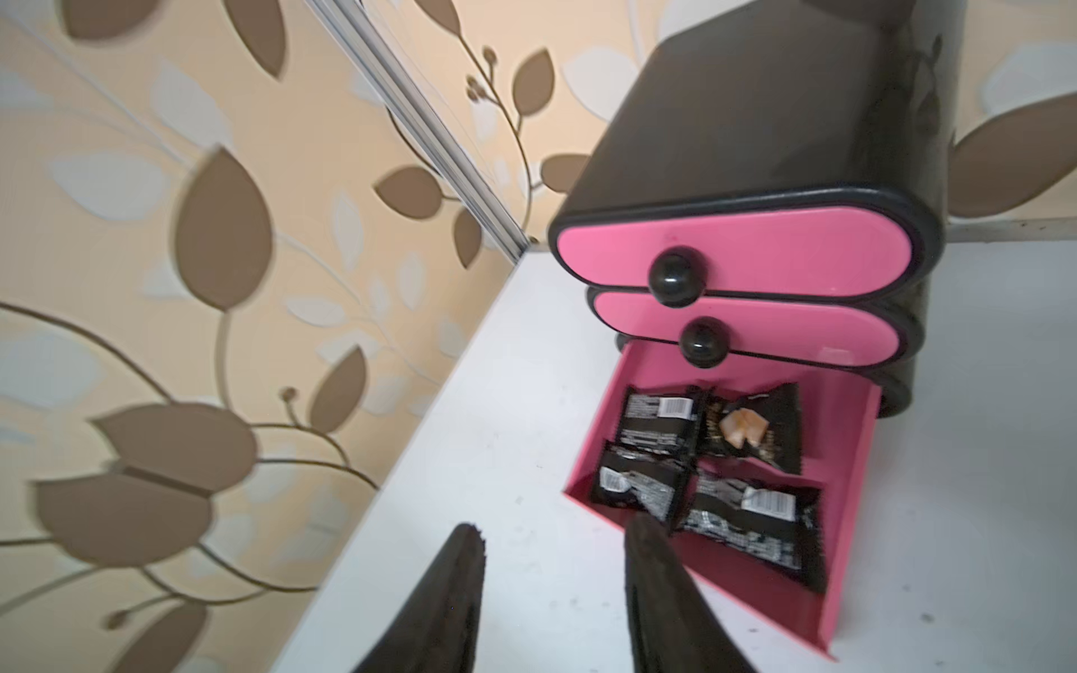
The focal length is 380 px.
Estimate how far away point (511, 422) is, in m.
0.422
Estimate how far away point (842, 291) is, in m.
0.175
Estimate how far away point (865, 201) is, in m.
0.141
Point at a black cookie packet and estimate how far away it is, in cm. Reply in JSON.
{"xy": [749, 426], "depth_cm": 24.7}
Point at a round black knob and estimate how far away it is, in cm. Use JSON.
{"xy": [679, 270], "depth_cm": 19.2}
